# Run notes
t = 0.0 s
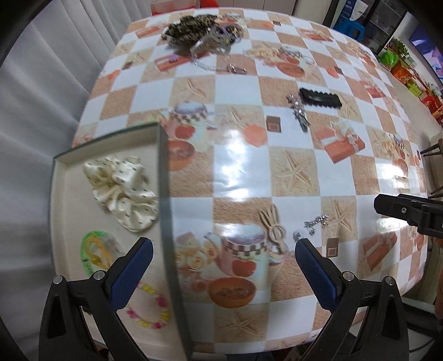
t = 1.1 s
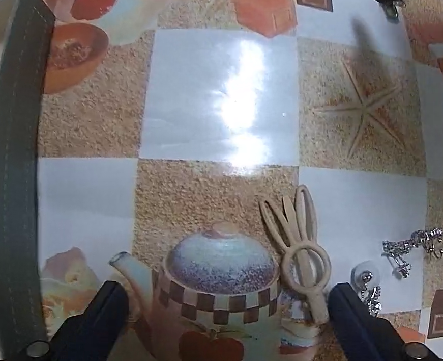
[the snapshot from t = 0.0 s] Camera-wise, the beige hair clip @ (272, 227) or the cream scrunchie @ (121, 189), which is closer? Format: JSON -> {"result": "cream scrunchie"}
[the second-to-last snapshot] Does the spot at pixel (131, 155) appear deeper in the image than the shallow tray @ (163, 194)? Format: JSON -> {"result": true}
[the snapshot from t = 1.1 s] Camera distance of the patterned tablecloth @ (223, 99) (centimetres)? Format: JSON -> {"result_cm": 13}
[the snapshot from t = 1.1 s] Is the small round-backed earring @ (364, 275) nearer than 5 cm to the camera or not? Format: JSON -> {"result": false}
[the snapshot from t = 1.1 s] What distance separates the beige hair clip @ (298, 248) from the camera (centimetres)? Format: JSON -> {"result_cm": 12}
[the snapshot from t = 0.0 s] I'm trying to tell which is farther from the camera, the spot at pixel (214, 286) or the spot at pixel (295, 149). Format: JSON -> {"result": "spot at pixel (295, 149)"}
